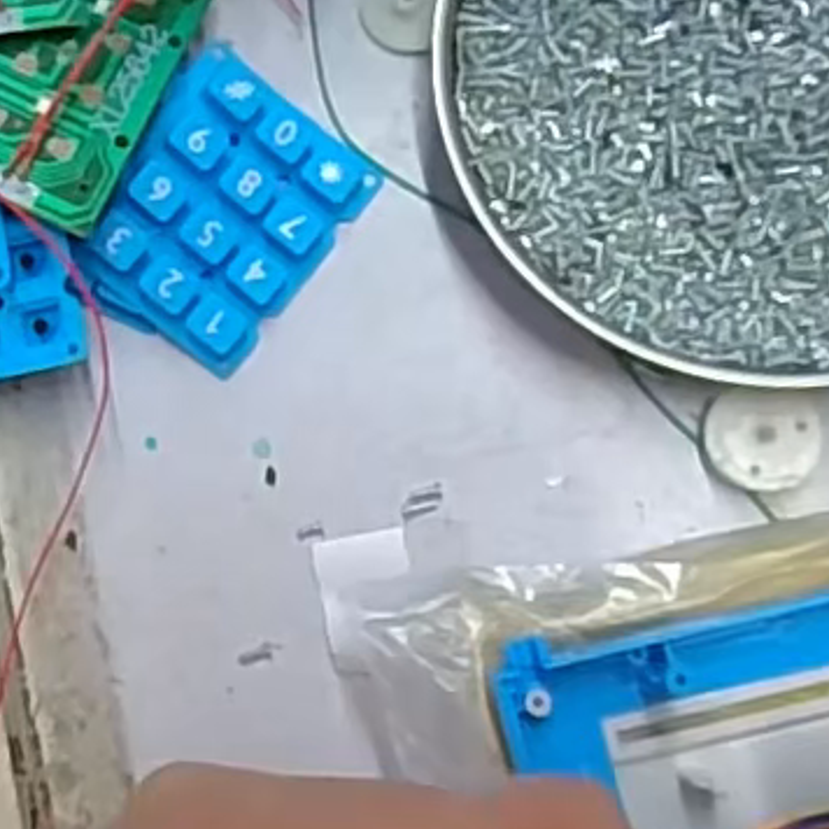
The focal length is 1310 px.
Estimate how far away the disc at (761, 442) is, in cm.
27.5
